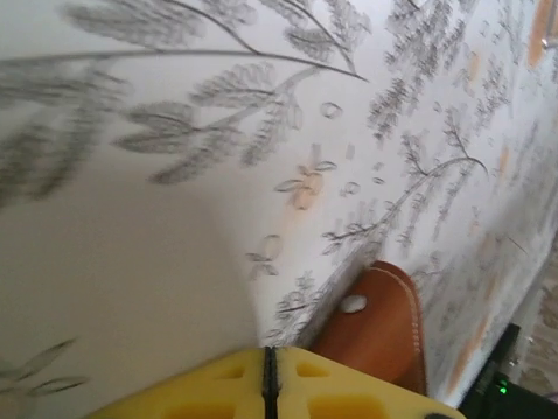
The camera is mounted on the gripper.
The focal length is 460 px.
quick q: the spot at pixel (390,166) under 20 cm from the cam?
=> Yes.
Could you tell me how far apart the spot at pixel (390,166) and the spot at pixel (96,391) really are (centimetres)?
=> Approximately 9.1 cm.
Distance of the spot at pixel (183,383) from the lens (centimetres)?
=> Approximately 7.4 cm.
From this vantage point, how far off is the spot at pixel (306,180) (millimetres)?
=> Approximately 94 mm.
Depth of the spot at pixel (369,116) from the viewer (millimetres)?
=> Approximately 107 mm.
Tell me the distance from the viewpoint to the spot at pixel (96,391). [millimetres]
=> Approximately 65 mm.
